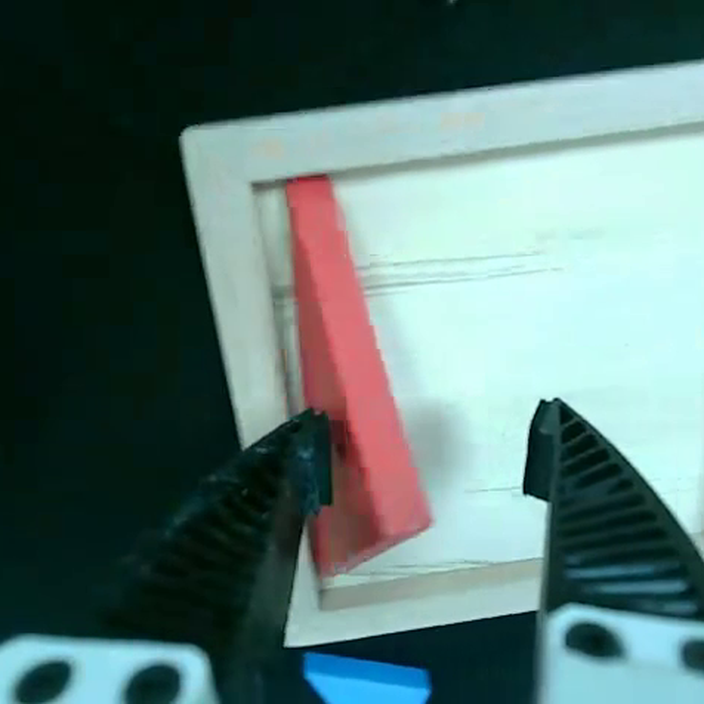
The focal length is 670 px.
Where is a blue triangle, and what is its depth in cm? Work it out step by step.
Pixel: (342, 681)
Edge pixels: (305, 678), (428, 678)
Size in pixels = 428 - 305 = 123 px
Real size ~ 3.3 cm
Distance from the camera = focal length * real size / size in pixels = 670 * 3.3 / 123 = 18.0 cm
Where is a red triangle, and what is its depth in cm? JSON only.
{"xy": [379, 510], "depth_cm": 11.1}
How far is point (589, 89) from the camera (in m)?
0.125
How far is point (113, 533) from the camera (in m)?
0.156
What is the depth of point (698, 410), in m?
0.160
